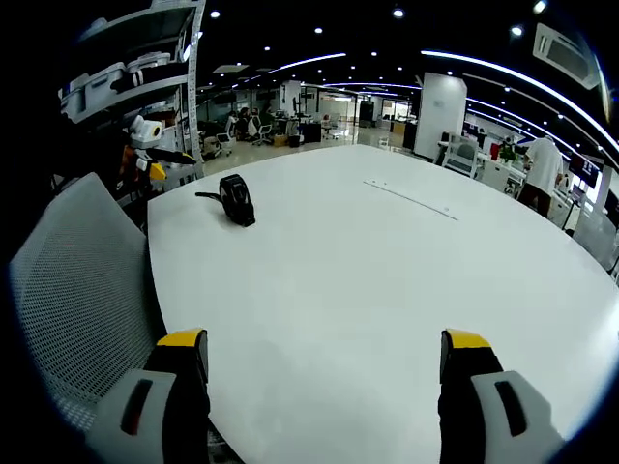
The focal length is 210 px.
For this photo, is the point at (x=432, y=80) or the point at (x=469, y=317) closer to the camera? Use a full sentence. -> Comparing the point at (x=432, y=80) and the point at (x=469, y=317), the smaller distance from the camera belongs to the point at (x=469, y=317).
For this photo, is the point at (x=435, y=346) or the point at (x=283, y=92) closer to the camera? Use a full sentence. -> Comparing the point at (x=435, y=346) and the point at (x=283, y=92), the smaller distance from the camera belongs to the point at (x=435, y=346).
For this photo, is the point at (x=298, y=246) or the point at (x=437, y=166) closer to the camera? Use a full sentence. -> Comparing the point at (x=298, y=246) and the point at (x=437, y=166), the smaller distance from the camera belongs to the point at (x=298, y=246).
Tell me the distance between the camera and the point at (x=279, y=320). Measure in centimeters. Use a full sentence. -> Measured from the camera, the point at (x=279, y=320) is 22.1 centimeters away.
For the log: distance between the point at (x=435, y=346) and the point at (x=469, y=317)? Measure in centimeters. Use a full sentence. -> A straight line from the point at (x=435, y=346) to the point at (x=469, y=317) would be 8.0 centimeters long.
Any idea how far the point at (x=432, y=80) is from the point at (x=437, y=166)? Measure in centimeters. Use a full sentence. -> The straight-line distance between the point at (x=432, y=80) and the point at (x=437, y=166) is 500.3 centimeters.
